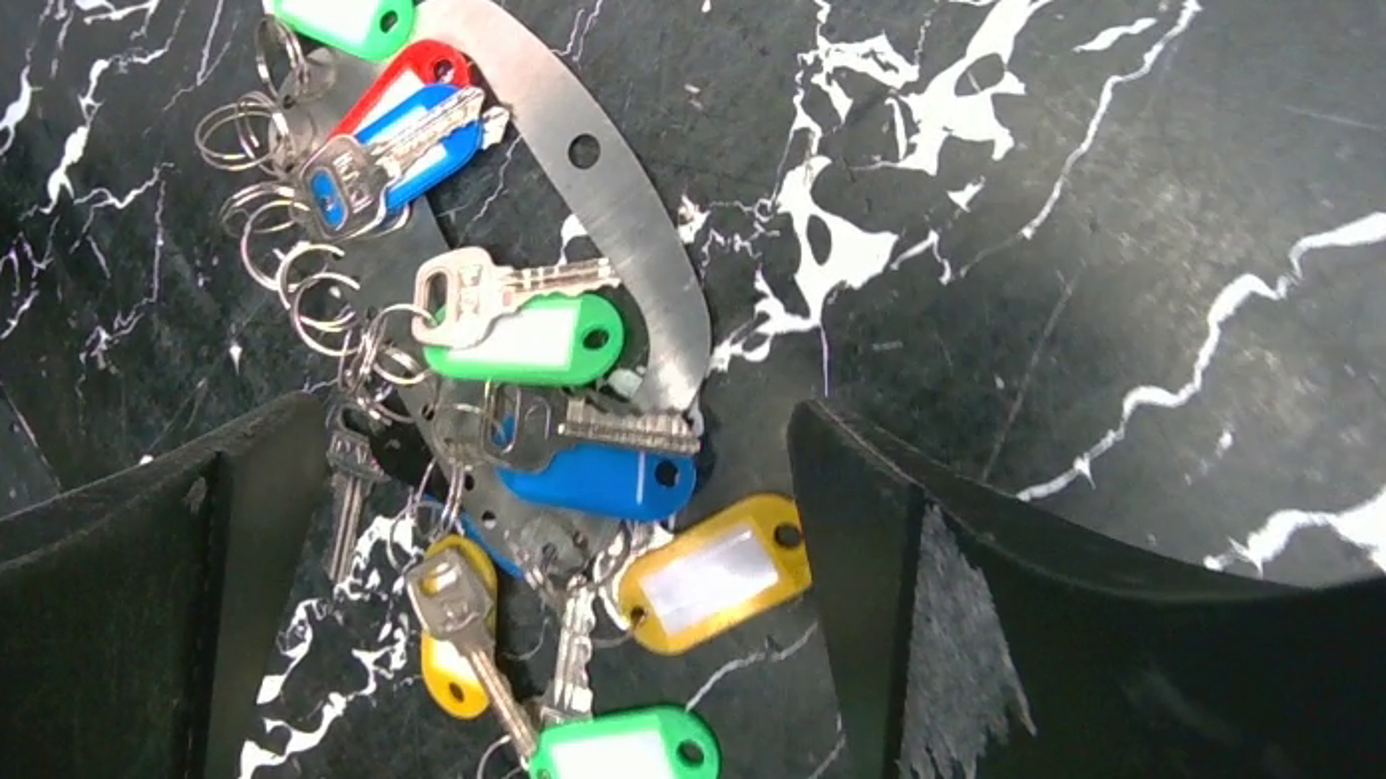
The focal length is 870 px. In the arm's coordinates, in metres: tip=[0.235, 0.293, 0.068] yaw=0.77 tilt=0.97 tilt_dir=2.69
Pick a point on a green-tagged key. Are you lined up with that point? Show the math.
Green-tagged key: at (551, 342)
Where the gripper would land, going straight down: (658, 392)
Error right in the picture ≈ -0.021 m
Error up in the picture ≈ 0.011 m
Picture right, in the arm's axes = (cos(yaw), sin(yaw)) = (cos(0.77), sin(0.77)) = (0.718, 0.696)
Picture up, in the arm's axes = (-sin(yaw), cos(yaw)) = (-0.696, 0.718)
Move = error right · picture right + error up · picture up = -0.021 · (0.718, 0.696) + 0.011 · (-0.696, 0.718) = (-0.023, -0.007) m
Target = tip + move = (0.235, 0.293) + (-0.023, -0.007) = (0.212, 0.286) m
Distance to move = √((-0.023)² + (-0.007)²) = 0.024 m
Lined up (within 0.02 m)? 0.024 ≥ 0.02, so no
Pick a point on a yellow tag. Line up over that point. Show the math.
Yellow tag: at (728, 571)
Where the gripper would land, going straight down: (658, 392)
Error right in the picture ≈ 0.016 m
Error up in the picture ≈ -0.038 m
Picture right, in the arm's axes = (cos(yaw), sin(yaw)) = (cos(0.77), sin(0.77)) = (0.718, 0.696)
Picture up, in the arm's axes = (-sin(yaw), cos(yaw)) = (-0.696, 0.718)
Move = error right · picture right + error up · picture up = 0.016 · (0.718, 0.696) + (-0.038) · (-0.696, 0.718) = (0.038, -0.016) m
Target = tip + move = (0.235, 0.293) + (0.038, -0.016) = (0.273, 0.277) m
Distance to move = √(0.038² + (-0.016)²) = 0.041 m
Lined up before moving (within 0.02 m)? 0.041 ≥ 0.02, so no
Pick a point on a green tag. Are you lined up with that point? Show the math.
Green tag: at (341, 2)
Where the gripper would land, going straight down: (658, 392)
Error right in the picture ≈ -0.083 m
Error up in the picture ≈ 0.098 m
Picture right, in the arm's axes = (cos(yaw), sin(yaw)) = (cos(0.77), sin(0.77)) = (0.718, 0.696)
Picture up, in the arm's axes = (-sin(yaw), cos(yaw)) = (-0.696, 0.718)
Move = error right · picture right + error up · picture up = -0.083 · (0.718, 0.696) + 0.098 · (-0.696, 0.718) = (-0.128, 0.013) m
Target = tip + move = (0.235, 0.293) + (-0.128, 0.013) = (0.107, 0.306) m
Distance to move = √((-0.128)² + 0.013²) = 0.129 m
Lined up (within 0.02 m)? 0.129 ≥ 0.02, so no
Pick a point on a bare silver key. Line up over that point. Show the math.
Bare silver key: at (488, 291)
Where the gripper would land, going straight down: (658, 392)
Error right in the picture ≈ -0.041 m
Error up in the picture ≈ 0.023 m
Picture right, in the arm's axes = (cos(yaw), sin(yaw)) = (cos(0.77), sin(0.77)) = (0.718, 0.696)
Picture up, in the arm's axes = (-sin(yaw), cos(yaw)) = (-0.696, 0.718)
Move = error right · picture right + error up · picture up = -0.041 · (0.718, 0.696) + 0.023 · (-0.696, 0.718) = (-0.045, -0.012) m
Target = tip + move = (0.235, 0.293) + (-0.045, -0.012) = (0.190, 0.281) m
Distance to move = √((-0.045)² + (-0.012)²) = 0.047 m
Lined up before moving (within 0.02 m)? 0.047 ≥ 0.02, so no
